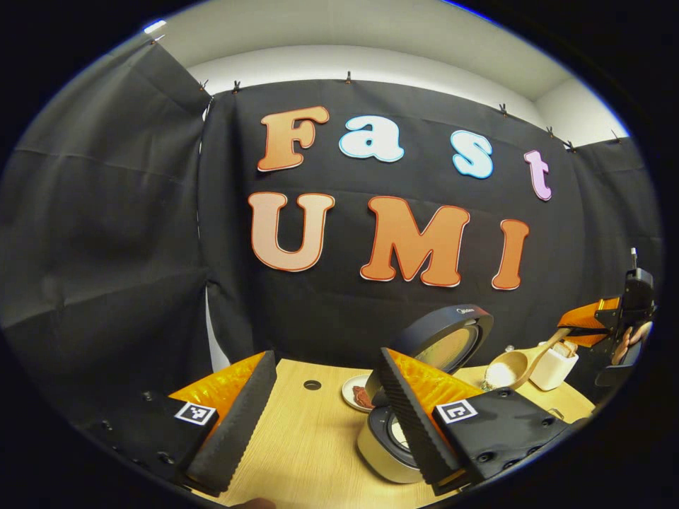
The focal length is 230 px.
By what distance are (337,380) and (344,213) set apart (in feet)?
2.13

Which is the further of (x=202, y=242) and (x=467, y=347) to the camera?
(x=202, y=242)

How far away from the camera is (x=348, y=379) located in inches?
24.93

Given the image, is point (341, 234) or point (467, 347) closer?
point (467, 347)

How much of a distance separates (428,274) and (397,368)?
681 mm

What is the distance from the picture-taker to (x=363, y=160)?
2.405ft

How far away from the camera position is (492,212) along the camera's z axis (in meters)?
0.71

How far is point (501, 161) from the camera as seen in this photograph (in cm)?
68.8

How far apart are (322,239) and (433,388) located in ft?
2.30

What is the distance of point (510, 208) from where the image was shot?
2.303 ft

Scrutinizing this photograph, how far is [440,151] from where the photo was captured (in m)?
0.71

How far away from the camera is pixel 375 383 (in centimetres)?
30.3

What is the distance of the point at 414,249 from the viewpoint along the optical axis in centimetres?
73.2

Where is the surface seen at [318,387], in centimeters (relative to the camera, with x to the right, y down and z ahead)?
(-5.9, 48.5, 61.1)

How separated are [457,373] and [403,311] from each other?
38.8 centimetres

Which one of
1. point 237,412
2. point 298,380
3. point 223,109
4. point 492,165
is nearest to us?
point 237,412

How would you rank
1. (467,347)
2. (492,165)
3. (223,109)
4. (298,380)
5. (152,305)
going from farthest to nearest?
(223,109) > (492,165) > (298,380) > (152,305) > (467,347)

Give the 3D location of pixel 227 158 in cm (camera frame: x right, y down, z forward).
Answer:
(-46.4, -46.5, 79.1)

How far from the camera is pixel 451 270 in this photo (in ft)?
2.40

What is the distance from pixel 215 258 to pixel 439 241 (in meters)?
0.86

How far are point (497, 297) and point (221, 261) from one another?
113.9 centimetres

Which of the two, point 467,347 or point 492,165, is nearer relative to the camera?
point 467,347

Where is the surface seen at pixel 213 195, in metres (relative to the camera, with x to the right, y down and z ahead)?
(-0.510, -0.279, 0.792)
